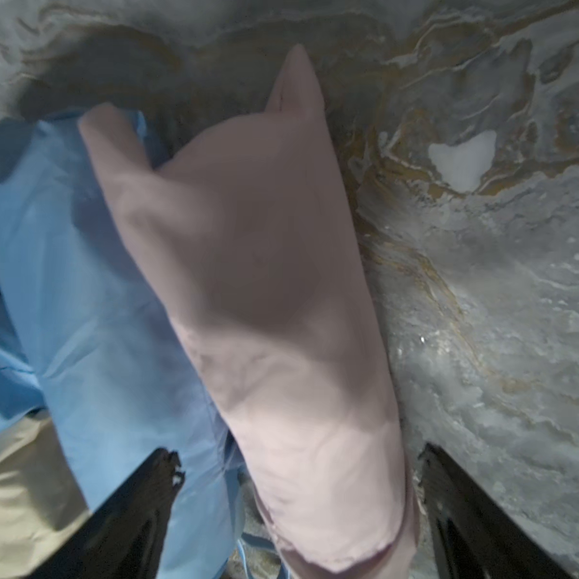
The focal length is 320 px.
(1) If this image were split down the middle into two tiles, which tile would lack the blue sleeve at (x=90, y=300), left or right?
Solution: Right.
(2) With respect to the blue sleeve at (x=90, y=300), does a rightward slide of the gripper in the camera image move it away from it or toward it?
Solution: Away from it.
